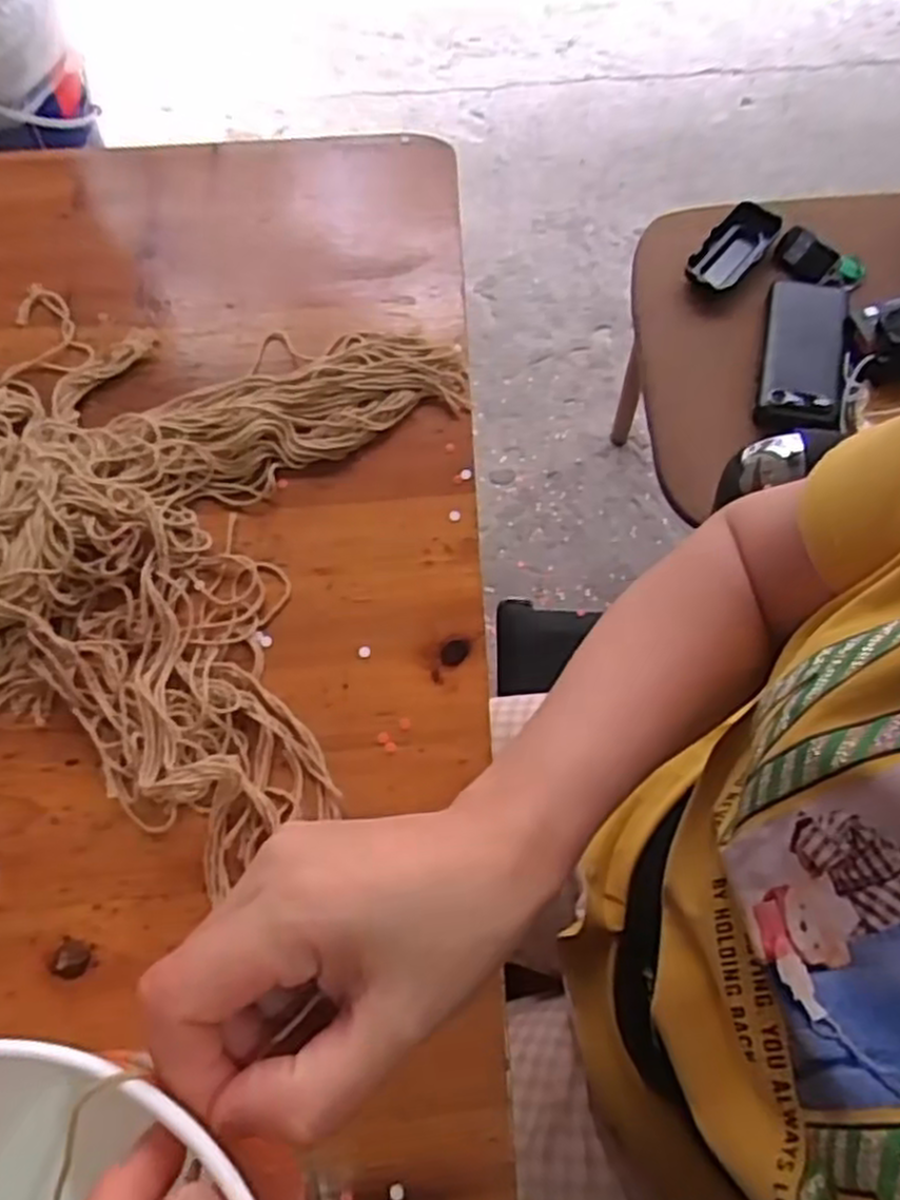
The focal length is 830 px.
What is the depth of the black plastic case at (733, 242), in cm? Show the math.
Opposite edges: (765, 208), (701, 287)
True size ≈ 10.1 cm
Size in the image = √((765 - 701)² + (287 - 208)²) = 102 px
Depth = focal length · true size / size in the image = 830 · 10.1 / 102 = 82.2 cm
